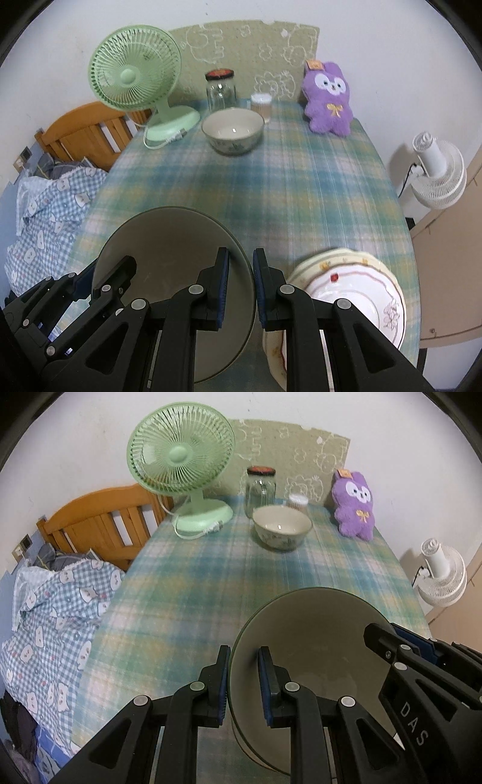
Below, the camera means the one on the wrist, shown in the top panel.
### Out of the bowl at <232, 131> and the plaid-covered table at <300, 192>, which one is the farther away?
bowl

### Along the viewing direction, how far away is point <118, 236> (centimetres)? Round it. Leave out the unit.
12

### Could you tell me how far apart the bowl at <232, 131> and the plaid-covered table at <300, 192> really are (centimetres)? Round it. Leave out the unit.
20

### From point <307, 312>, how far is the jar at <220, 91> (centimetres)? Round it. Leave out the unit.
45

